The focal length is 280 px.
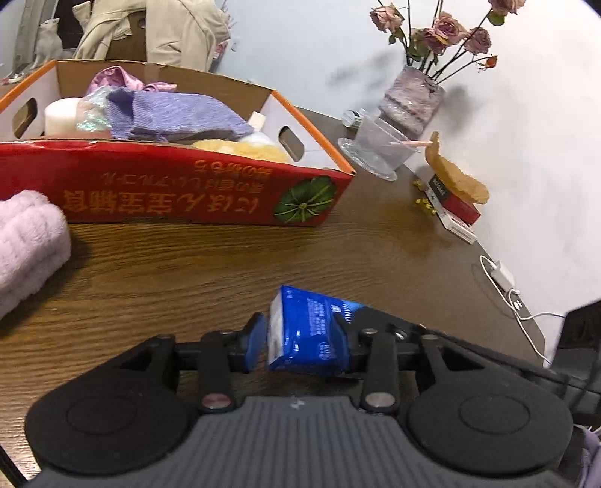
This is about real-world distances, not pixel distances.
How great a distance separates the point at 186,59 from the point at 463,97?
0.869 meters

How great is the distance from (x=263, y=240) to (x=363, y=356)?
0.540 ft

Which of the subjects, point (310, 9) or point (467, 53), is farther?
point (310, 9)

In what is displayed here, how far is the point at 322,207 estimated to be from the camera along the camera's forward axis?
0.268 meters

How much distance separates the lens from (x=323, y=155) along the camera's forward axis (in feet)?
0.924

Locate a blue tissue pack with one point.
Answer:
(311, 334)

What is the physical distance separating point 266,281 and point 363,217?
196 mm

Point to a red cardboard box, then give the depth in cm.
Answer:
(180, 191), 18.2 cm

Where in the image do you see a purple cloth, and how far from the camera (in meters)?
(176, 112), 0.207 meters

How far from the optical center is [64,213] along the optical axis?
14.5cm

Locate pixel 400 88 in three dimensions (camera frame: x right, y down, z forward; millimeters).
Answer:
(243, -393, 566)

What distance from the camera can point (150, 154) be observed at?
0.486 feet

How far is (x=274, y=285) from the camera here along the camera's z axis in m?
0.215

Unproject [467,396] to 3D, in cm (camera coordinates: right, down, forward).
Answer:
(4.2, 3.6, 5.3)

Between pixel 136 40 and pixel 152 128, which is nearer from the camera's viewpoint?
pixel 152 128

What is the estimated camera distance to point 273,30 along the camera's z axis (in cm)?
110.2

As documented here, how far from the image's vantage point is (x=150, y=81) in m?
0.278

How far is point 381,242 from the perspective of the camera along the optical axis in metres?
0.341

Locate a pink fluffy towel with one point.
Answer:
[26, 240]

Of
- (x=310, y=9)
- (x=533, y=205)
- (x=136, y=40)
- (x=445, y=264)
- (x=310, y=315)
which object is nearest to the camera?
(x=310, y=315)

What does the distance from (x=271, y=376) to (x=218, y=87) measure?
1.181ft

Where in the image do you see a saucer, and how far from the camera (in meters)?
(383, 170), 0.534 meters
